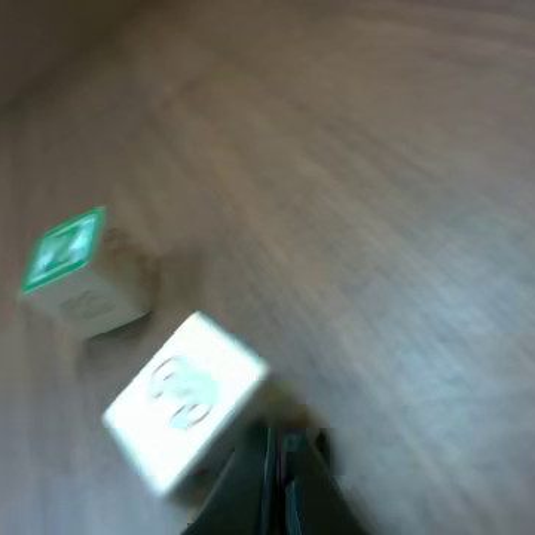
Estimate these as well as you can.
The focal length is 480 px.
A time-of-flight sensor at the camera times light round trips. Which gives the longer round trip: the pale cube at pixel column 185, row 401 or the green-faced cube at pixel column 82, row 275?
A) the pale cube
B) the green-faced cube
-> B
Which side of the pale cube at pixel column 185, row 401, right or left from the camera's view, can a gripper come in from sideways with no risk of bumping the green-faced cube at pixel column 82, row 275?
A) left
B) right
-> B
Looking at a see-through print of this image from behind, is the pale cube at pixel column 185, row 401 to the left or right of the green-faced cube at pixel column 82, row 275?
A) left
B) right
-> A
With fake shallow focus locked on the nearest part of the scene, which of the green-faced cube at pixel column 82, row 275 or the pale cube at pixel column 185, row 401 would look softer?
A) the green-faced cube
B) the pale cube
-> A
